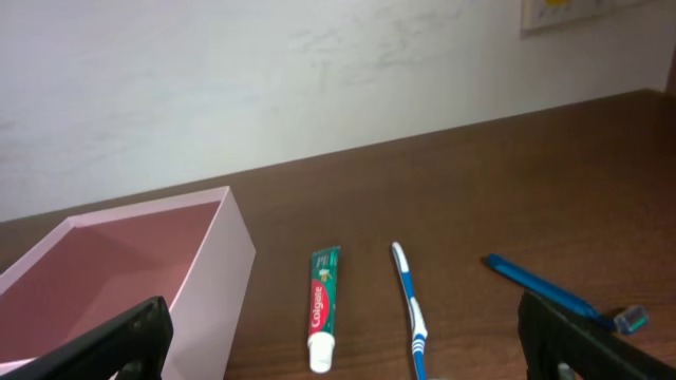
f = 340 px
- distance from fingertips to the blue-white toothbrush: 19.4 cm
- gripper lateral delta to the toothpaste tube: 1.2 cm to the left
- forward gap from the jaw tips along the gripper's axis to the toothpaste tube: 22.4 cm
